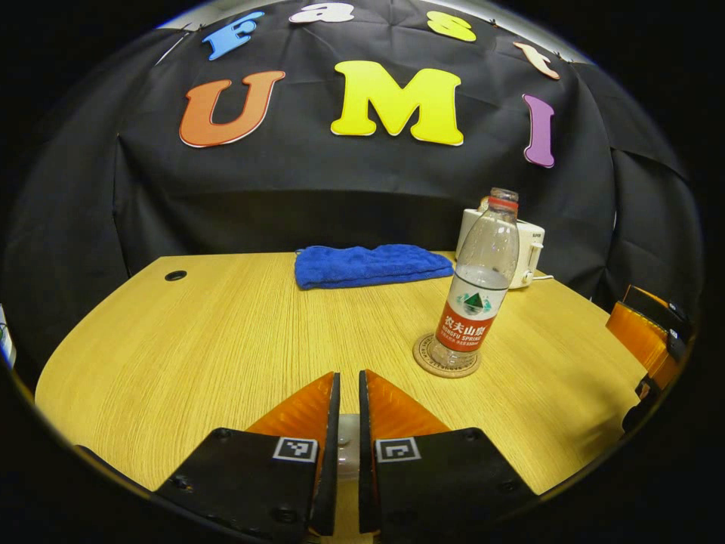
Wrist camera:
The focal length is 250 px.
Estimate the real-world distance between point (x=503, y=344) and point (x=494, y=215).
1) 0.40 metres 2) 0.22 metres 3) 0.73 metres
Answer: 2
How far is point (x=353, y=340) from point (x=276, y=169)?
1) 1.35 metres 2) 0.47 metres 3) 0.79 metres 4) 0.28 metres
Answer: 2
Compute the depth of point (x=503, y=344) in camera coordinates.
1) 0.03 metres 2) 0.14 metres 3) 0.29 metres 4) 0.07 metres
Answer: 3
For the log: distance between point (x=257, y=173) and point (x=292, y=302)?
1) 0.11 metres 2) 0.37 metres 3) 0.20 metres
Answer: 2
